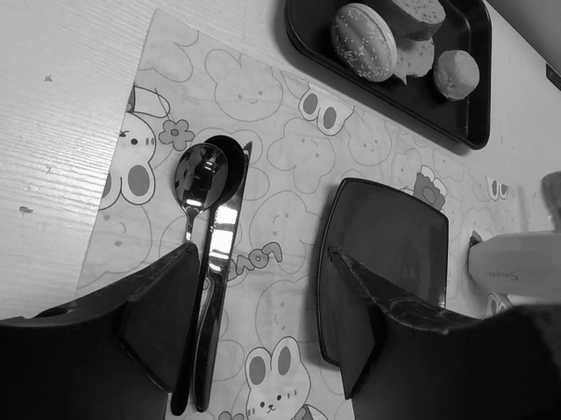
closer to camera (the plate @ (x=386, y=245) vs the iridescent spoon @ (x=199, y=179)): The iridescent spoon
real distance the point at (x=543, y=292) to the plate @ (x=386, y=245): 0.193 metres
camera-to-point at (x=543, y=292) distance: 0.378 metres
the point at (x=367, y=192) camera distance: 0.340 metres
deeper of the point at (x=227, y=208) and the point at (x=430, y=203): The point at (x=430, y=203)
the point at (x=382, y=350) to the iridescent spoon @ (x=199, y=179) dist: 0.195 metres
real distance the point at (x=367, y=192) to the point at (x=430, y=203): 0.134 metres
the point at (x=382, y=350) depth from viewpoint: 0.072 metres
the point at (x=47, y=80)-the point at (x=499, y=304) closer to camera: The point at (x=47, y=80)
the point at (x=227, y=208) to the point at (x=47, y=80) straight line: 0.152 metres
